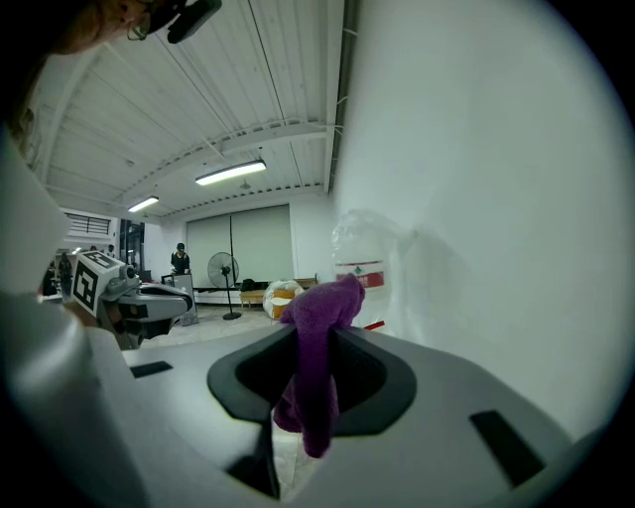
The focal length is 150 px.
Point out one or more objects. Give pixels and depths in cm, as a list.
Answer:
- purple cloth (318, 326): 10.0 cm
- standing fan (220, 270): 285.6 cm
- red label (362, 263): 55.8 cm

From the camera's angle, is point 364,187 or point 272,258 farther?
point 272,258

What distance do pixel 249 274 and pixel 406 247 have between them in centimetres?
383.0

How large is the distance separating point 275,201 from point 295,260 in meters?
1.537

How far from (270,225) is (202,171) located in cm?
194.2

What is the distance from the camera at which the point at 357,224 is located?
0.565 m

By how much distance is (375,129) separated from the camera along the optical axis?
2.448ft

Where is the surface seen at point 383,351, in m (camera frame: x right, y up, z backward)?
(0.034, -0.052, -0.065)

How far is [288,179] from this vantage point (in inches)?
120.79

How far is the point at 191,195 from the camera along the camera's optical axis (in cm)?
290.8

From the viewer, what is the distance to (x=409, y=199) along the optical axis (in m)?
0.566

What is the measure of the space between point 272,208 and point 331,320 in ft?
12.841

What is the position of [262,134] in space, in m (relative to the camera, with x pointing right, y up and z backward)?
(-0.729, 1.532, -1.609)

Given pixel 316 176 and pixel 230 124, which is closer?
pixel 230 124

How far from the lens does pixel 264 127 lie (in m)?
1.567

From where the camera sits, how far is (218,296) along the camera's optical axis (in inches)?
136.19

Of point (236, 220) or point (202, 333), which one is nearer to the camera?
point (202, 333)

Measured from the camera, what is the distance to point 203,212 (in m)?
3.621
